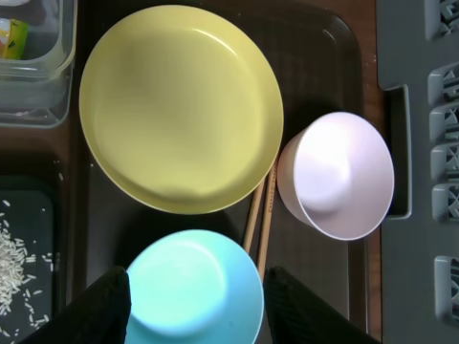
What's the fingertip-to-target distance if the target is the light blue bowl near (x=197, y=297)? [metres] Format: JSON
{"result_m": 0.201}
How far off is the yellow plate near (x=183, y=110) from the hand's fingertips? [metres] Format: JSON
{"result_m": 0.213}
